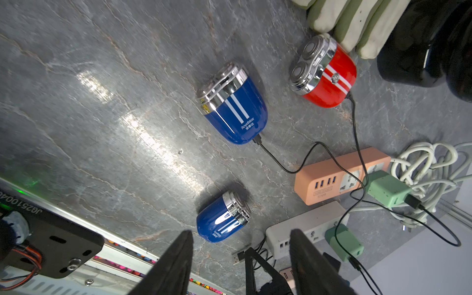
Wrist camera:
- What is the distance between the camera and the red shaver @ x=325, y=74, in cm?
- The red shaver @ x=325, y=74 sits about 16.4 cm away.
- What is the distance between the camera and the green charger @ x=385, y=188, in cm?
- The green charger @ x=385, y=188 sits about 24.4 cm away.
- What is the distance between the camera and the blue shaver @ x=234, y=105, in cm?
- The blue shaver @ x=234, y=105 sits about 14.9 cm away.
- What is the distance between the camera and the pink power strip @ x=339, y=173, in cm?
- The pink power strip @ x=339, y=173 sits about 24.6 cm away.
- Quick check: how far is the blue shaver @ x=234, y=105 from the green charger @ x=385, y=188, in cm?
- Just about 25.7 cm.
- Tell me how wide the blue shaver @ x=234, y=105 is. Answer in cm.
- Just about 6.8 cm.
